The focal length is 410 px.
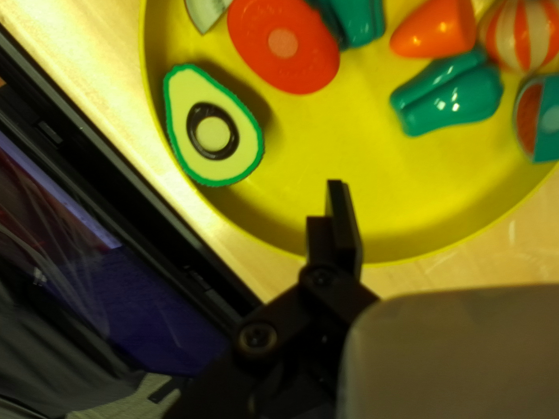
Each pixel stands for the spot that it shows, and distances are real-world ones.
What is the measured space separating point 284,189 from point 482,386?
0.21 m

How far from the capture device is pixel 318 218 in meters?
0.14

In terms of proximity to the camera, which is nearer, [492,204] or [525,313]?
[525,313]

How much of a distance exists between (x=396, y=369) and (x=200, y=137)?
180 millimetres

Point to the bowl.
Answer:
(383, 225)

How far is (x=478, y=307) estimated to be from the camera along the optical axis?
0.239 feet

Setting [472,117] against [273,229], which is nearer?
[472,117]

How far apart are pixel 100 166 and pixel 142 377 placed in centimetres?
53.0

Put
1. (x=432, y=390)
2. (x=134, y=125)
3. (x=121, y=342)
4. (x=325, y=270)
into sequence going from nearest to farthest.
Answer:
1. (x=432, y=390)
2. (x=325, y=270)
3. (x=134, y=125)
4. (x=121, y=342)

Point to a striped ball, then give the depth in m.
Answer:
(532, 33), 0.204 m

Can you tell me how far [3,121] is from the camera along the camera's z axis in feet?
0.73

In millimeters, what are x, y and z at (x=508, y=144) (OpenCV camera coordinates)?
(146, -42, 257)

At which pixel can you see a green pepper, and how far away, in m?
(447, 95), 0.223 m

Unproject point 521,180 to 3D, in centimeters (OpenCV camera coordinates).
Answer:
(15.4, -1.9, 25.5)

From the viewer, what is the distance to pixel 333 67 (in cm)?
20.3

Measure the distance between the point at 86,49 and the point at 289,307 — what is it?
19.7 centimetres

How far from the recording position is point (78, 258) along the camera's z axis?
30.5 centimetres

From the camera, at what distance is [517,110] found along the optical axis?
242 millimetres

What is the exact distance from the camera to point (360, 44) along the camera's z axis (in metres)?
0.21

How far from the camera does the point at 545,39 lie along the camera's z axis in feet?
0.67
